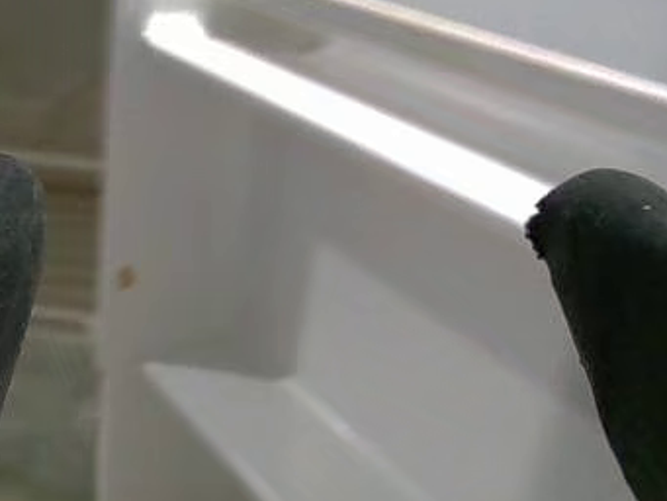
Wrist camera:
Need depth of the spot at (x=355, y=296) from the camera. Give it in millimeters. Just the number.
427
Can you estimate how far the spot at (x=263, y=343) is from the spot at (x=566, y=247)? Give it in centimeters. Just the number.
38.9
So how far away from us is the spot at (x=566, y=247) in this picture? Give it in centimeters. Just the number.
10.1
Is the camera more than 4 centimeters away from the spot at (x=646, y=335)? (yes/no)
Yes.
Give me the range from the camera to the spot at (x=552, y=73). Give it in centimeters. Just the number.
23.4
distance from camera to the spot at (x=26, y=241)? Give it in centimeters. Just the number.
9.4
